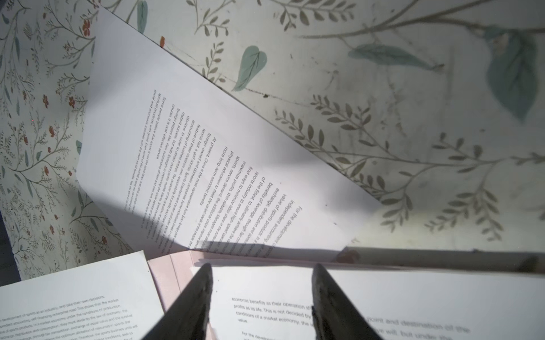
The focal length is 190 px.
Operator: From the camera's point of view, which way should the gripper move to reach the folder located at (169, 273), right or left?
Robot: left
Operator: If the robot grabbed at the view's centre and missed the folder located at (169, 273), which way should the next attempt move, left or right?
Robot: left
